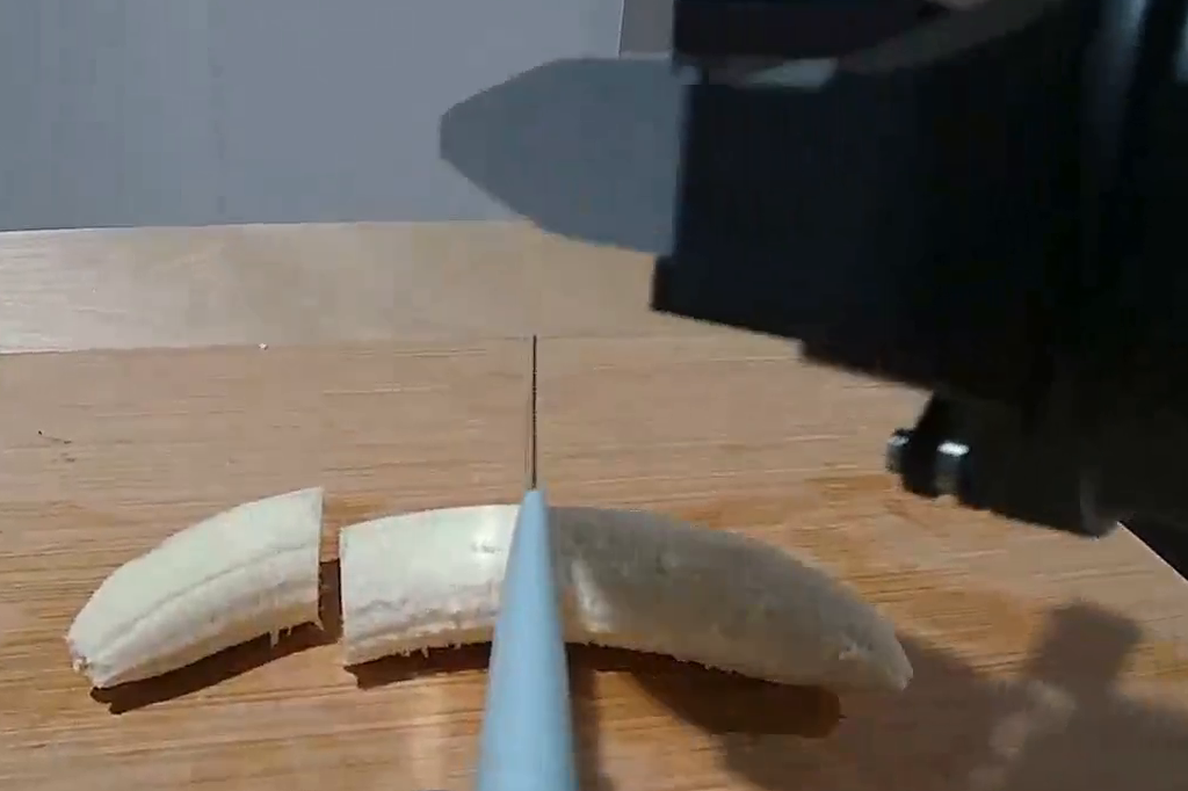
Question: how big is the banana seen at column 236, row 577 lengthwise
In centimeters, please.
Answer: 5.0

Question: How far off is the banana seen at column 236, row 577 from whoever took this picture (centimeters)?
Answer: 21.6

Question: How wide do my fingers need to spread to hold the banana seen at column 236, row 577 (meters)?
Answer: 0.025

